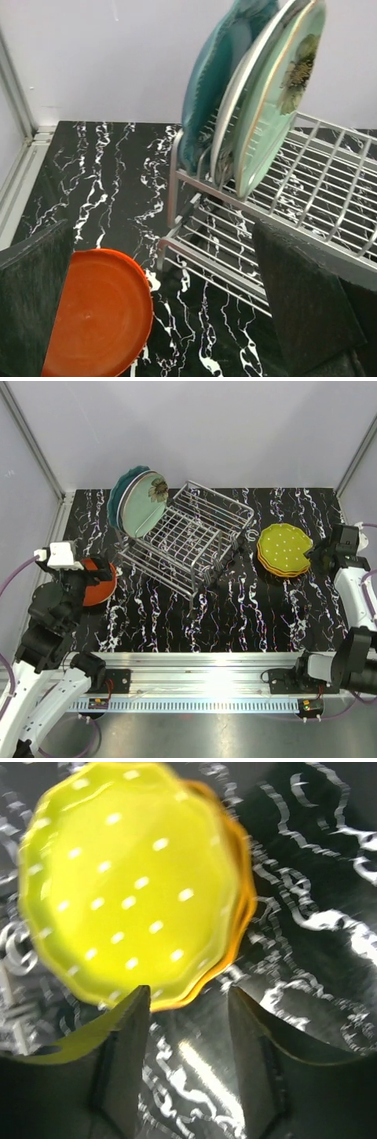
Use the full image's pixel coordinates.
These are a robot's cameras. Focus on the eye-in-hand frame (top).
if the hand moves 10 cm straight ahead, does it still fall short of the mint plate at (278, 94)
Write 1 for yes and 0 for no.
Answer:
1
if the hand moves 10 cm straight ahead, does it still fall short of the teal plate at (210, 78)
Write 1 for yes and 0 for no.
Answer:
1
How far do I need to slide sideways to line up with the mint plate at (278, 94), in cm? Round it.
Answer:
right: 12 cm
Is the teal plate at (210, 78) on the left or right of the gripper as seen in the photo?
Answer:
right
